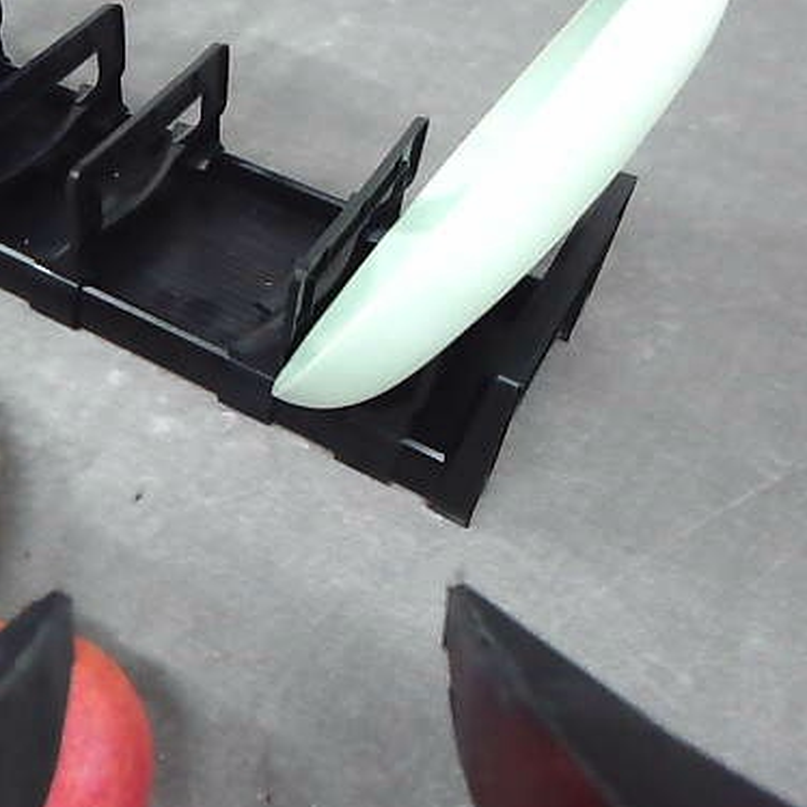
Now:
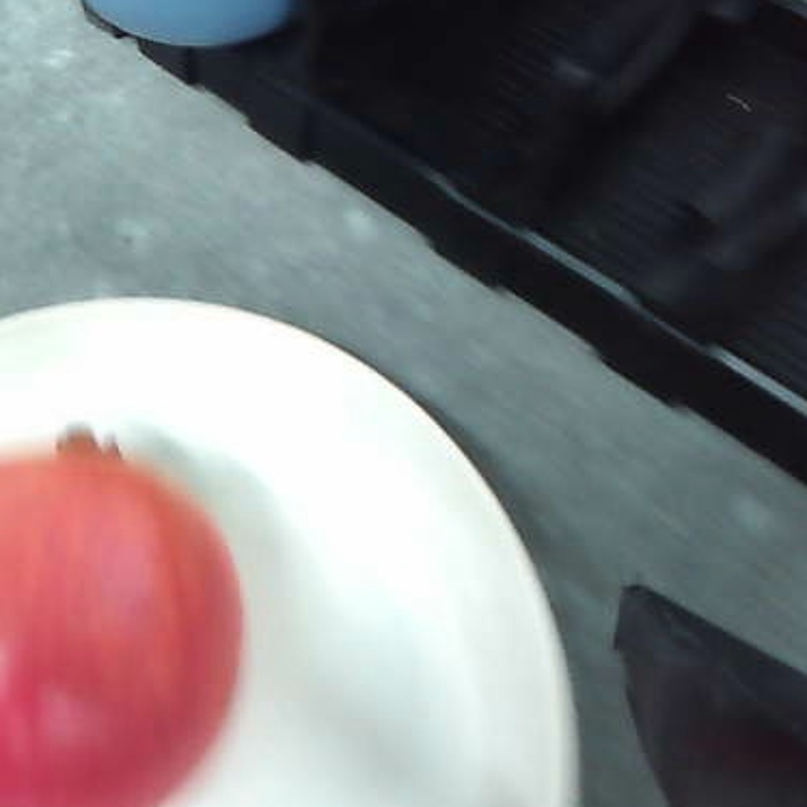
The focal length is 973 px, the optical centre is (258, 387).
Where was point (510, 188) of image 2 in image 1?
out of view
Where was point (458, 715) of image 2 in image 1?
out of view
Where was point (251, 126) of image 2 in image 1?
out of view
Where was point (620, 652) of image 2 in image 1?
on the gripper
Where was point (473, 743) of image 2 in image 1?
out of view
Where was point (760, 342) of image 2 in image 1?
[116, 287]
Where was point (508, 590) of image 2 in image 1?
out of view
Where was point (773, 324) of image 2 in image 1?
[125, 279]
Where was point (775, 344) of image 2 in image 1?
[125, 288]
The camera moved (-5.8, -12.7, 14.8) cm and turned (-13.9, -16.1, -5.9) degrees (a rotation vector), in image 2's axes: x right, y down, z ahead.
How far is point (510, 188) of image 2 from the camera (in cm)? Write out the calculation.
In image 1: out of view, so can't triangulate
Depth by eye: about 23.5 cm
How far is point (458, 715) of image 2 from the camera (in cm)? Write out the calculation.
In image 1: out of view, so can't triangulate
Depth by eye: about 20.7 cm
